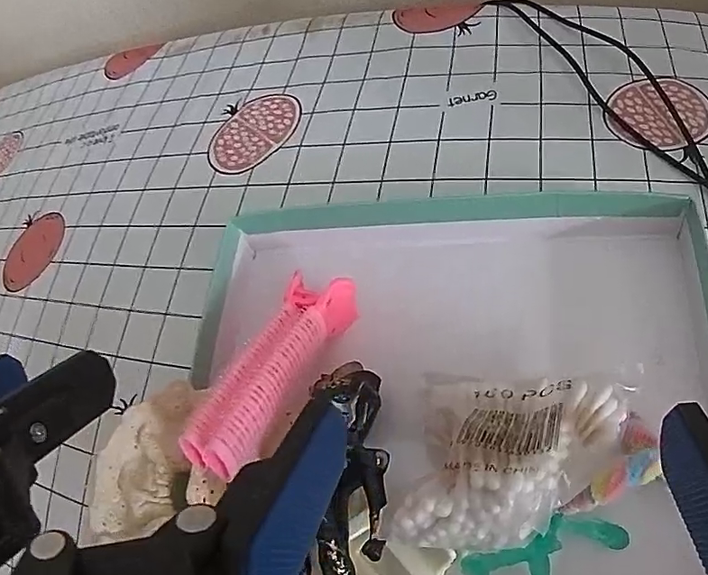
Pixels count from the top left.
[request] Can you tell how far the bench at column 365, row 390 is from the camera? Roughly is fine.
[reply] This photo doesn't show any bench.
[request] Can you see the cotton swab bag? Return a boolean.
[reply] True
[request] Please tell me the depth of pixel column 198, row 22 as seen from the camera. Roughly is fine.
[reply] It's about 50 cm away.
[request] Estimate the camera's range to pixel column 407, row 175. Roughly is fine.
[reply] 31 cm.
